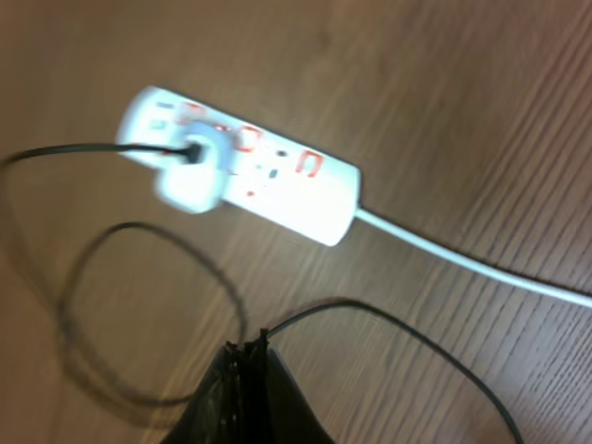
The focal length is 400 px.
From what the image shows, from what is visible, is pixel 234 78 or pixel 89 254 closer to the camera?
pixel 234 78

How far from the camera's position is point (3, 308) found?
15.86 inches

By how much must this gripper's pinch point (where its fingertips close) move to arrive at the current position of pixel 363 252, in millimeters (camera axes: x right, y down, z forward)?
(65, -9, 251)

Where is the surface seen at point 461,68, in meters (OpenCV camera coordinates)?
(0.127, -0.119, 0.320)

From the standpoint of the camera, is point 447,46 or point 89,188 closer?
point 447,46

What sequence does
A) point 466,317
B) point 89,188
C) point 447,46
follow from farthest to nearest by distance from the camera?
point 89,188 > point 466,317 > point 447,46

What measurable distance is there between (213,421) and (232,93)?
1.053 feet

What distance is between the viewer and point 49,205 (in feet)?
1.249

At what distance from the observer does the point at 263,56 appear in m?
0.338

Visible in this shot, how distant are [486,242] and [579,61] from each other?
14.6cm

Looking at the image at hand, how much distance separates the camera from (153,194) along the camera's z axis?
364 mm

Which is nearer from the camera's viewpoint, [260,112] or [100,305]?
[260,112]

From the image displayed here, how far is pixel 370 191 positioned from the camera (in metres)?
0.339

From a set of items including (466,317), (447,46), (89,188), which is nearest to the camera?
(447,46)

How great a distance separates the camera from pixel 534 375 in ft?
1.113

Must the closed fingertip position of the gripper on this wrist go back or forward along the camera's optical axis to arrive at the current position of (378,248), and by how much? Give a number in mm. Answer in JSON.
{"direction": "forward", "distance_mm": 249}

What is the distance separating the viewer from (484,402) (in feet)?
1.139

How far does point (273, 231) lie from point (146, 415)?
23.3cm

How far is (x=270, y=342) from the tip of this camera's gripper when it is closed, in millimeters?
282

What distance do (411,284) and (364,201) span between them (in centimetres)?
7.9

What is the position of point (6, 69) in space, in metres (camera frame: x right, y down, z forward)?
(-0.290, -0.153, 0.371)

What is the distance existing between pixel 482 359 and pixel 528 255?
0.301 feet

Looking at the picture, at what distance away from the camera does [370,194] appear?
33.9 cm

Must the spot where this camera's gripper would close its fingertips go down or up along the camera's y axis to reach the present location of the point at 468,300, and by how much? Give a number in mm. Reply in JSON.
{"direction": "down", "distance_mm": 29}

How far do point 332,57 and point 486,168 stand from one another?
150mm

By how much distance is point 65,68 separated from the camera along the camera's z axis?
0.362m

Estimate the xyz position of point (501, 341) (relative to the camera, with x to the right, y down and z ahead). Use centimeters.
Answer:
(16.5, 9.6, 34.0)
